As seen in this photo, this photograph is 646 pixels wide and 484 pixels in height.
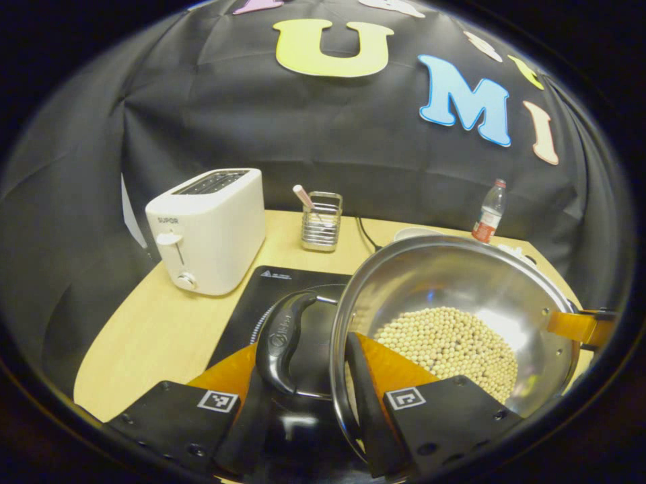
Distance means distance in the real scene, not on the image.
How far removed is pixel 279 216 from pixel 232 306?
13.79 inches

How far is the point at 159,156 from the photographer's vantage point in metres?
0.464

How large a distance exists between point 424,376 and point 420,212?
0.619 m

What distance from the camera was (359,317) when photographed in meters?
0.180

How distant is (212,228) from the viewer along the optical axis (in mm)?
252

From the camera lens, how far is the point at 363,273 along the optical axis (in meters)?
0.174

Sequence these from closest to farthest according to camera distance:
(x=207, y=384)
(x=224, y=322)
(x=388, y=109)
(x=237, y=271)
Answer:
(x=207, y=384), (x=224, y=322), (x=237, y=271), (x=388, y=109)

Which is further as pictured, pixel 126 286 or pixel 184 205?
pixel 126 286

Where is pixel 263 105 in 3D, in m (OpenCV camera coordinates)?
(-0.145, -0.402, 0.434)

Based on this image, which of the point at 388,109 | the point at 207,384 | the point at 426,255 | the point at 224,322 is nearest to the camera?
the point at 207,384

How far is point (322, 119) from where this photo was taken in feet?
1.550

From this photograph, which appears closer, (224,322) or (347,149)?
(224,322)

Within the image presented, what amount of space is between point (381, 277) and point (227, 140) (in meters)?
0.548

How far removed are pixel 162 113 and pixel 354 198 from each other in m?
0.663

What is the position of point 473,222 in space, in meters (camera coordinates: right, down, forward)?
(0.521, -0.080, 0.608)

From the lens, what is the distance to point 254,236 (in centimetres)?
39.7

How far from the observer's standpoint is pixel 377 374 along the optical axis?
8.7 centimetres

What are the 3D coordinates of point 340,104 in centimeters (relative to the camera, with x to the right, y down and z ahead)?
(5.3, -40.4, 44.9)

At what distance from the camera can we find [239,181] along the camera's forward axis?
313 millimetres

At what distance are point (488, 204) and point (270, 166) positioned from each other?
0.606m

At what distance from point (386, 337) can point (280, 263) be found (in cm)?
27.2

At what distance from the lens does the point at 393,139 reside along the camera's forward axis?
502 millimetres

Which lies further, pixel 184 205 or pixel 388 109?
pixel 388 109
